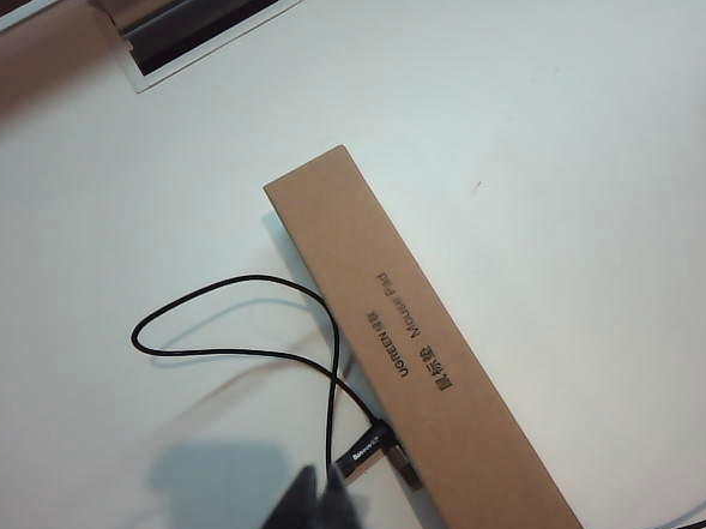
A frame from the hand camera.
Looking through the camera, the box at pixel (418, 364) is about 335 millimeters away.
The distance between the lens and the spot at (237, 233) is 457 millimeters.
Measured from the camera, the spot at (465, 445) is 316 millimeters away.
